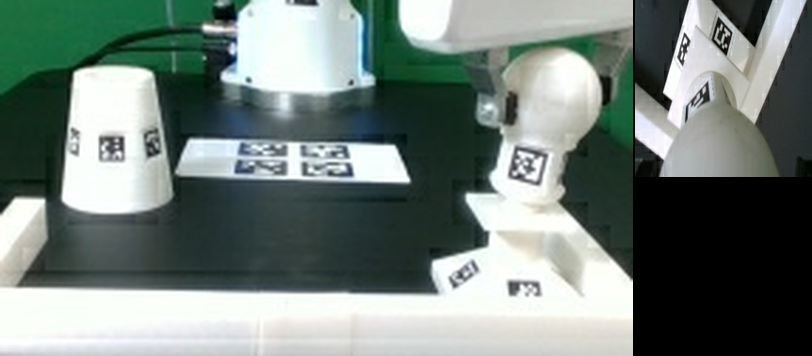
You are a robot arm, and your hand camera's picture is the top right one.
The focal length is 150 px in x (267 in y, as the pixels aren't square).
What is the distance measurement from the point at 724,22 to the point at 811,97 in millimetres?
136

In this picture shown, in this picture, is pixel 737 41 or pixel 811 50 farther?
pixel 811 50

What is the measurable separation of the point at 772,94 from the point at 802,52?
0.047 meters

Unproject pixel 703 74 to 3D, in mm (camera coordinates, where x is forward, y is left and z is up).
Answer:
(108, 15, 6)

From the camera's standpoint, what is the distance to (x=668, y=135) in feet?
0.575

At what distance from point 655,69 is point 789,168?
0.692 feet

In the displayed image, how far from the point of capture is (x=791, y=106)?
0.694 ft

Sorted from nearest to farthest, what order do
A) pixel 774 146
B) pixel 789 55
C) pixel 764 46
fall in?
pixel 764 46
pixel 789 55
pixel 774 146

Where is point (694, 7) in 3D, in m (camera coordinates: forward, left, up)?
(0.163, 0.031, 0.050)

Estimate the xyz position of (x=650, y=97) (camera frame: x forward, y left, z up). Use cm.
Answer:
(19.3, 9.6, -0.7)

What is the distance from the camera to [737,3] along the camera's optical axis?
181 mm

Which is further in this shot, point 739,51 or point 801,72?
point 801,72

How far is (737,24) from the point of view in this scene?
18.5 cm

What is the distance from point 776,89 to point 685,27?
0.128 meters

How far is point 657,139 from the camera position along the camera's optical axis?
0.573 feet

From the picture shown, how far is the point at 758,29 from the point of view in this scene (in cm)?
18.8

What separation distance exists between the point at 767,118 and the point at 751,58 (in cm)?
5.9

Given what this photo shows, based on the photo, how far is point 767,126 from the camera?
0.705 ft

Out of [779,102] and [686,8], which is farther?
[779,102]

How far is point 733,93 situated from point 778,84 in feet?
0.367

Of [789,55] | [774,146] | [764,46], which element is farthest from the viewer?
[774,146]

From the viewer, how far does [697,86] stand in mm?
105

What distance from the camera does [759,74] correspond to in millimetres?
166
